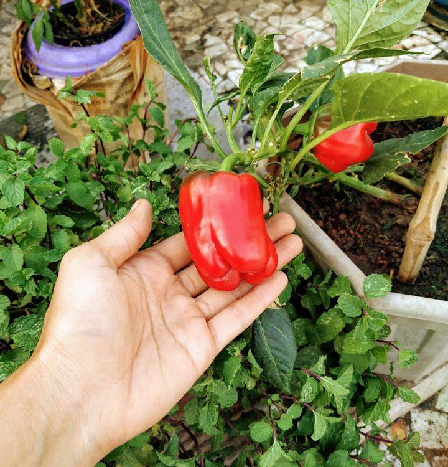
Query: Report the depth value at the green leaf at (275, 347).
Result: The green leaf at (275, 347) lies at roughly 0.603 metres from the camera.
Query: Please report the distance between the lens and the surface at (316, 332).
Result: The camera is separated from the surface at (316, 332) by 0.643 metres.
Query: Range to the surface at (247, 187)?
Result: Judging by eye, the surface at (247, 187) is 0.592 metres from the camera.
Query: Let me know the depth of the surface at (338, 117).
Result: The surface at (338, 117) lies at roughly 0.561 metres from the camera.
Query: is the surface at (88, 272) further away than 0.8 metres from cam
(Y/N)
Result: N
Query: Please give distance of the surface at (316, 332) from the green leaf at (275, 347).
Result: Going straight from the surface at (316, 332) to the green leaf at (275, 347) covers 0.056 metres.
